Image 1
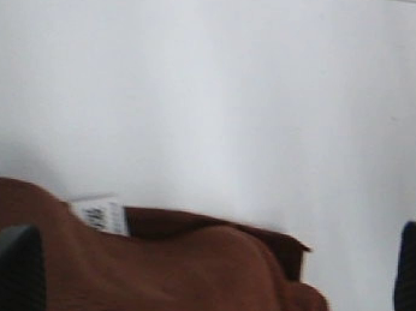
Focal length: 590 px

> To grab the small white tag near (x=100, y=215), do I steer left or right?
I'm going with left.
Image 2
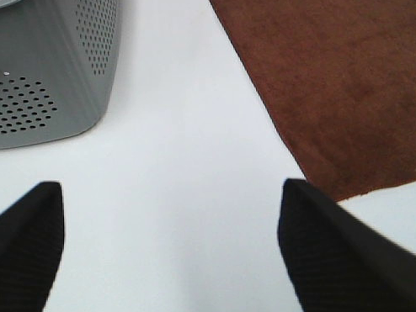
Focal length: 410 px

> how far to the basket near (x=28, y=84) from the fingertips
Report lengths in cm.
I estimate 29.2cm.
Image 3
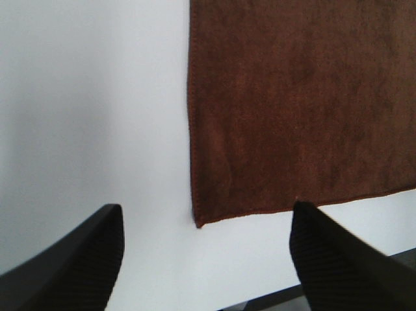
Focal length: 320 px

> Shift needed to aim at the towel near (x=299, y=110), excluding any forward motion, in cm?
Shift it 7.3cm right and 0.7cm up.
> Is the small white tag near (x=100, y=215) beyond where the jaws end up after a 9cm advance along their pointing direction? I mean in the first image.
yes
